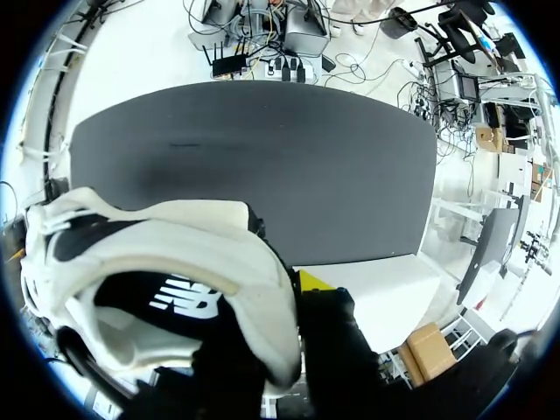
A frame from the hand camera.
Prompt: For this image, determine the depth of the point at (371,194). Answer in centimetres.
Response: About 39.1 centimetres

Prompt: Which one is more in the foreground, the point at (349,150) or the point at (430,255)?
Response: The point at (349,150)

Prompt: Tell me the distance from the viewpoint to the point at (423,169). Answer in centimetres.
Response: About 38.7 centimetres

